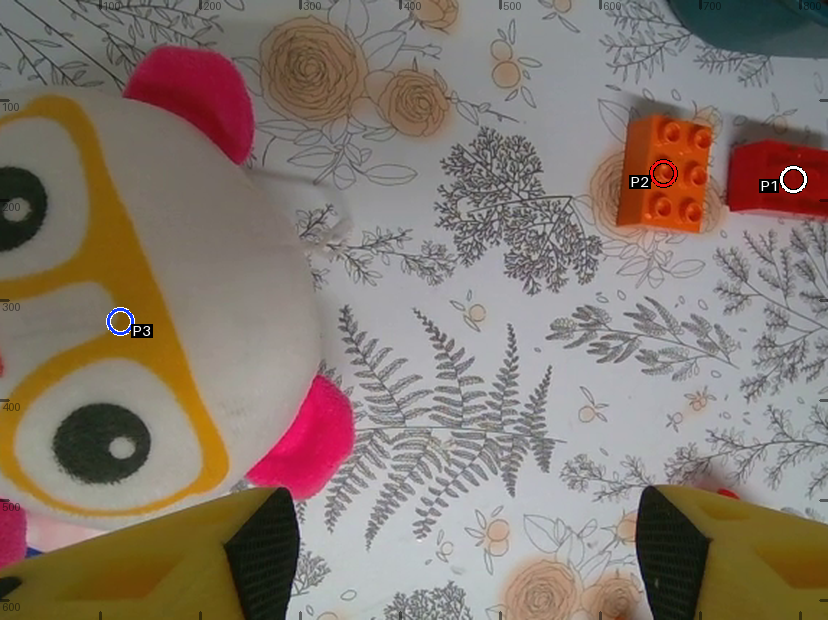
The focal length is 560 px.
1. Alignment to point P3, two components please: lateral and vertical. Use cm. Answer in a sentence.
To aim the arm at point P3, jog it 7.9 cm to the left and 1.3 cm up.
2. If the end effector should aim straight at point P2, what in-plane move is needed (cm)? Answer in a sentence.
In the plane perpendicular to the gripper's axis, the tool must move to align with point P2 by 8.8 cm to the right and 1.8 cm up.
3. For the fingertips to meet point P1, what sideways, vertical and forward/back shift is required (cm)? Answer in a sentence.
The arm brings its fingertips to point P1 by translating the gripper 15.6 cm to the right, 1.1 cm up and 19.3 cm forward.
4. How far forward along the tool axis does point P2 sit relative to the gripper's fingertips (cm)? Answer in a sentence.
The along-axis distance from the fingertips to point P2 works out to 17.5 cm.
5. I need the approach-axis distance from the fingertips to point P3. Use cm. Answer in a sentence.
The fingertips would draw even with point P3 after a forward move of 4.4 cm.
